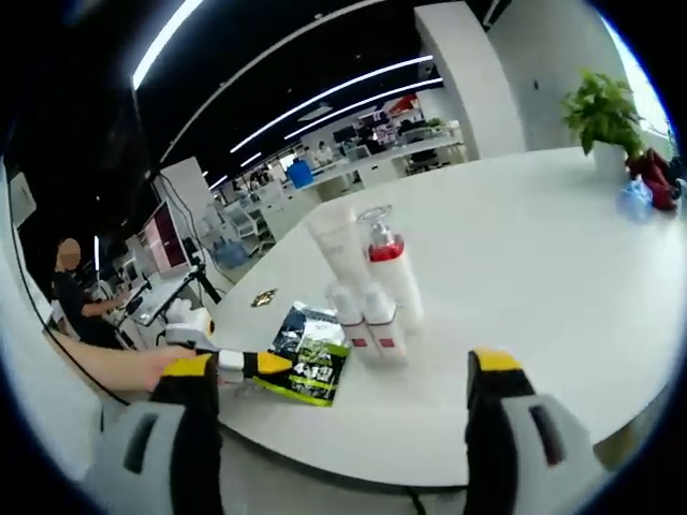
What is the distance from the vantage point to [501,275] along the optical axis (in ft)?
0.93

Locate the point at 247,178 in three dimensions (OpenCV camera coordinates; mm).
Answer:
(-2331, -1923, 4998)

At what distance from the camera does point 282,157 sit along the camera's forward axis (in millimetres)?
5220

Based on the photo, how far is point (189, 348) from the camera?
0.746 ft

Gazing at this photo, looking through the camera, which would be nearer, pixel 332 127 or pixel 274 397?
pixel 274 397

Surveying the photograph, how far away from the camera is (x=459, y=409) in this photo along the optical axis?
0.525ft

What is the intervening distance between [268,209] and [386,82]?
4.33 meters

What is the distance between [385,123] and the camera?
4.27 meters

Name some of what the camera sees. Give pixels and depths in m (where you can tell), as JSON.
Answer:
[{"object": "white tube", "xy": [335, 241], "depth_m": 0.248}, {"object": "red collar", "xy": [386, 251], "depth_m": 0.233}, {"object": "potted plant", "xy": [601, 107]}]

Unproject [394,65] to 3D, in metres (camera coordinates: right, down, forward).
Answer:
(1.036, -3.730, 3.131)

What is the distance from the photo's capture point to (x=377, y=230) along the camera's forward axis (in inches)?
9.17

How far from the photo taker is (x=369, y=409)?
20.5cm

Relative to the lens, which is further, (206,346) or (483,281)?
(483,281)

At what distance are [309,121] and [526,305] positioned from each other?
6127 millimetres

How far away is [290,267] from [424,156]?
3225mm

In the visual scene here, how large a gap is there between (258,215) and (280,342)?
3.46 metres

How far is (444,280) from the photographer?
13.26 inches

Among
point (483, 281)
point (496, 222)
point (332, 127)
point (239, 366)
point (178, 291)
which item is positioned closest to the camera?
point (239, 366)
